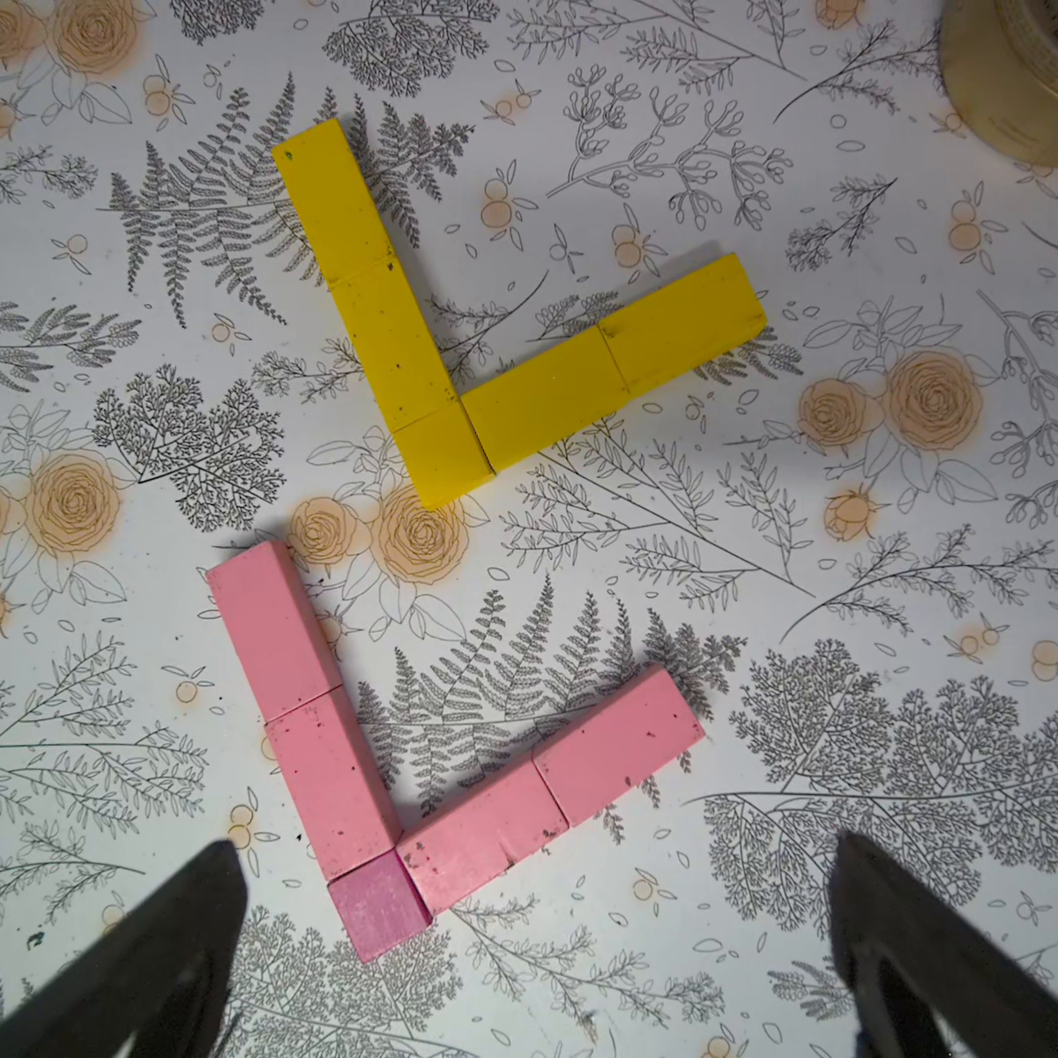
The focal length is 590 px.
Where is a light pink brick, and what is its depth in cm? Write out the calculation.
Location: (272, 629)
Opposite edges: (242, 553), (304, 703)
Span in pixels = √((304 - 242)² + (703 - 553)²) = 162 px
Physical span ≈ 6.0 cm
Depth = focal length · physical span / span in pixels = 590 · 6.0 / 162 = 21.9 cm
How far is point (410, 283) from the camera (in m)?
0.254
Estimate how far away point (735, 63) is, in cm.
25.6
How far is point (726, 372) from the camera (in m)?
0.249
